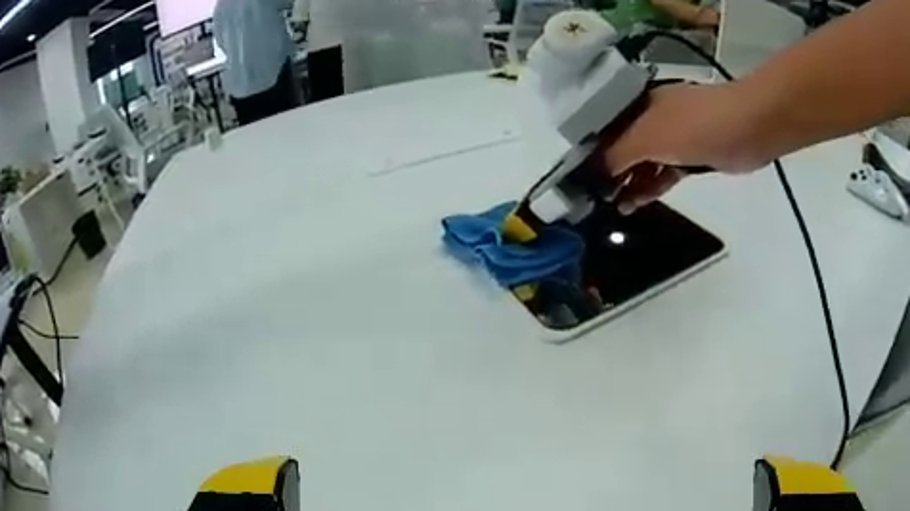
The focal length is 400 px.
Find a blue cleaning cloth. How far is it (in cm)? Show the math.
Pixel: (476, 240)
Opposite edges: (450, 250), (581, 239)
Size in the image = √((581 - 450)² + (250 - 239)²) = 131 px
Actual size ≈ 12.4 cm
Distance = focal length × actual size / size in the image = 400 × 12.4 / 131 = 37.9 cm
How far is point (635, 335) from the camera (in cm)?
30.3
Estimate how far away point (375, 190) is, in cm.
49.0
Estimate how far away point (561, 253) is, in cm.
34.2
